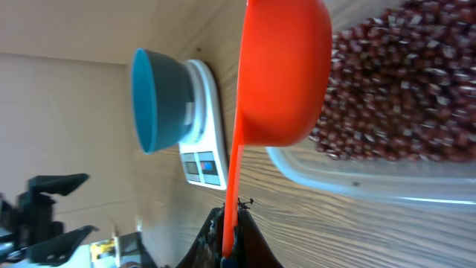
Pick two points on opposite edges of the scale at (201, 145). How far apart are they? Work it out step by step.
True size ≈ 21.3 cm
Opposite edges: (190, 59), (207, 187)
Apparent size = √((207 - 190)² + (187 - 59)²) = 129 px
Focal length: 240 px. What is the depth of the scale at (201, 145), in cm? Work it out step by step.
Depth = focal length · true size / apparent size = 240 · 21.3 / 129 = 39.6 cm
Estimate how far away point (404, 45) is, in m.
0.138
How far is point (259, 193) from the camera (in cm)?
31.2
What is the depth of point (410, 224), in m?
0.167
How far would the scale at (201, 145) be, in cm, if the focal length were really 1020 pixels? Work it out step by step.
Depth = focal length · true size / apparent size = 1020 · 21.3 / 129 = 168.4 cm
